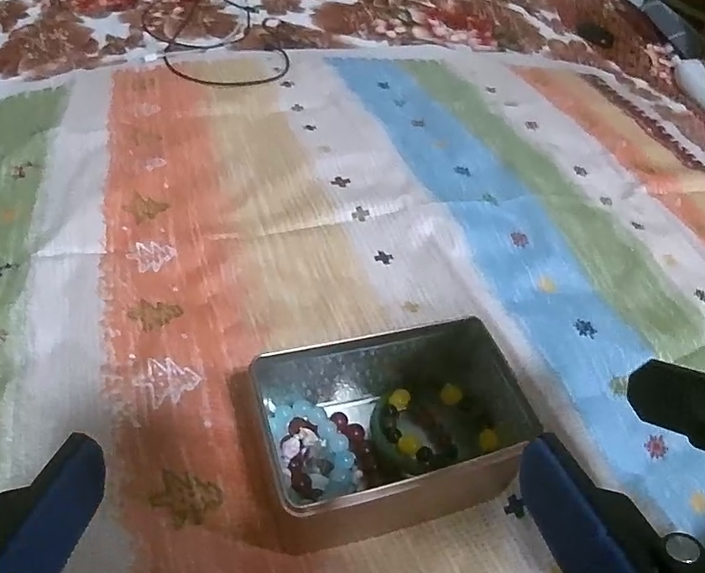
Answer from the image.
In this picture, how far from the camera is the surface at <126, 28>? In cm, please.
73.7 cm

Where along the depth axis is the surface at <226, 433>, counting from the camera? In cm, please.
29.3 cm

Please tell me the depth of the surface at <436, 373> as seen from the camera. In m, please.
0.331 m

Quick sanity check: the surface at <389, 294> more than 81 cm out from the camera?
no

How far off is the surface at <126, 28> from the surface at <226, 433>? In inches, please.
29.7 in

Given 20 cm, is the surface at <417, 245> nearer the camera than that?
no

